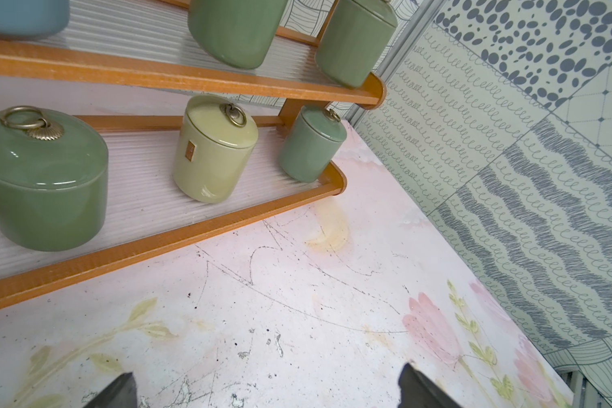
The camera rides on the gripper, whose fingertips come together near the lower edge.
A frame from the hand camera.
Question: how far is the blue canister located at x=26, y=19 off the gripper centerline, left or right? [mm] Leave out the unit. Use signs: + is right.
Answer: -118

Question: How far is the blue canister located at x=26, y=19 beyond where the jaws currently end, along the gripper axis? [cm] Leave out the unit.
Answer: 9.8

